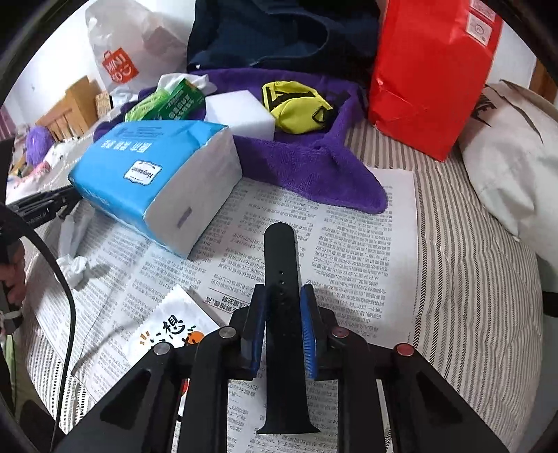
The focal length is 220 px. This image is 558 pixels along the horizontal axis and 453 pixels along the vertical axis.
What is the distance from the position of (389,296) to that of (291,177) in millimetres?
110

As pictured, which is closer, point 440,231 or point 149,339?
point 149,339

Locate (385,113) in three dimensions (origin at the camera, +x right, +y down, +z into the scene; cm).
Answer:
(11.6, -14.0, 19.3)

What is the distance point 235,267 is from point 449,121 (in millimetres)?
259

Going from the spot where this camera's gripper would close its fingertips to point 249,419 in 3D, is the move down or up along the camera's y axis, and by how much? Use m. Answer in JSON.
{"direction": "down", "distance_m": 0.061}

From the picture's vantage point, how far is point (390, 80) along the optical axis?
160 mm

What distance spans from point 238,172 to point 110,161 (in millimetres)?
107

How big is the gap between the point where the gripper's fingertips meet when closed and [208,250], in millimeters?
61

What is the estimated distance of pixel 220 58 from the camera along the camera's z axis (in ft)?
0.869

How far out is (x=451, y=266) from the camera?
133mm

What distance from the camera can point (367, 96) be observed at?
226 mm

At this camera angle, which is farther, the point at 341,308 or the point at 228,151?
the point at 228,151

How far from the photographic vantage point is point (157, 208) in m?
0.098

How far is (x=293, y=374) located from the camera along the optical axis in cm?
9.0

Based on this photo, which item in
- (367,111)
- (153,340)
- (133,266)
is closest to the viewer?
(153,340)

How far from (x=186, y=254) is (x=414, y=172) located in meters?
0.226

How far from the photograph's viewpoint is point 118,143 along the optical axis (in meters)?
0.123

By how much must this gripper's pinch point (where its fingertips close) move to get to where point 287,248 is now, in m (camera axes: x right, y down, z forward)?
(0.002, -0.029, 0.007)

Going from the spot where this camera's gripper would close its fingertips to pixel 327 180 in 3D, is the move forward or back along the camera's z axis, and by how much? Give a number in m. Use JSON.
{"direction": "forward", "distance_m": 0.021}

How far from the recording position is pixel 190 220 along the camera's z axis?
0.129 meters

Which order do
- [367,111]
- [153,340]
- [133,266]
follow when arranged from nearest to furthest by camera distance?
[153,340], [133,266], [367,111]

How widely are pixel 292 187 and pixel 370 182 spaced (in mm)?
60

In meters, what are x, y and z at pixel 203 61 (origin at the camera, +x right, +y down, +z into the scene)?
(-0.142, -0.311, 0.263)

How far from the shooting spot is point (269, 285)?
0.397ft

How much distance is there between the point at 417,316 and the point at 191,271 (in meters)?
0.155

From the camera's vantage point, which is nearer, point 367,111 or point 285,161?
point 285,161

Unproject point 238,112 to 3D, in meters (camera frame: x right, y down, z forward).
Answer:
(-0.042, -0.116, 0.172)
